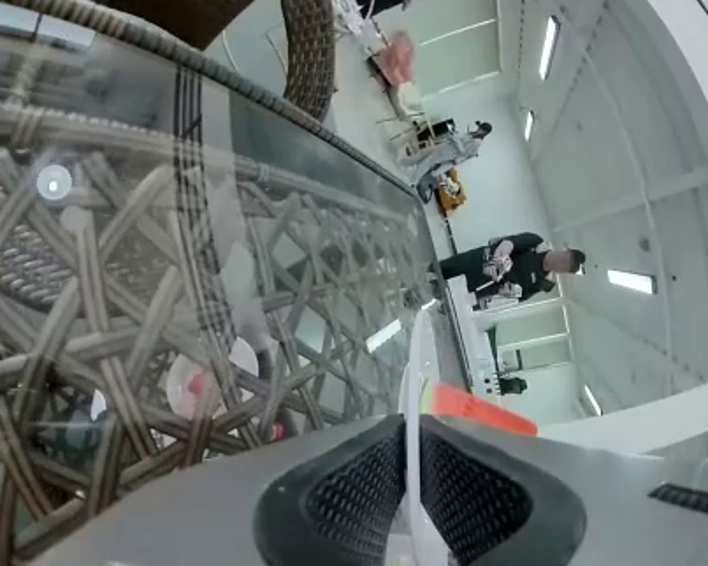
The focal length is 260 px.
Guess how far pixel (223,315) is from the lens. 0.1 meters
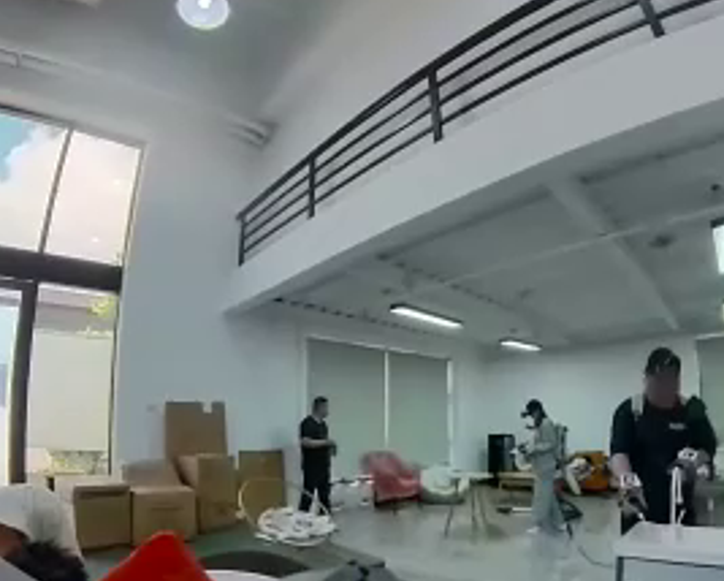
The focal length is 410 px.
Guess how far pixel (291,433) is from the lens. 4.7 meters
